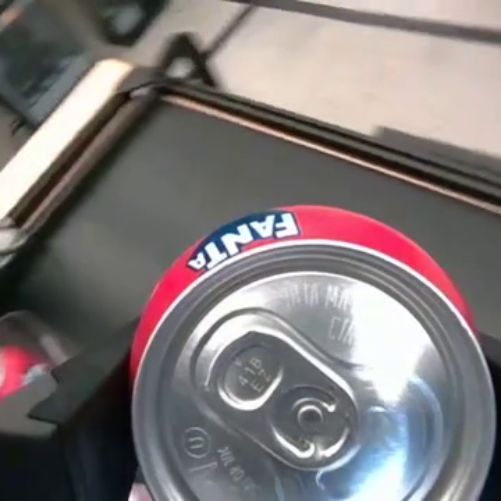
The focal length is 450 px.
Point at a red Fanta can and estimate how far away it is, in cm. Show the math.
Pixel: (313, 369)
Edges: (132, 353), (483, 353)
Size in the image = 483 - 132 = 351 px
Actual size ≈ 5.8 cm
Distance = focal length × actual size / size in the image = 450 × 5.8 / 351 = 7.4 cm
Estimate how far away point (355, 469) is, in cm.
6.7
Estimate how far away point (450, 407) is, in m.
0.07
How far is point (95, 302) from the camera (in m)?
0.52
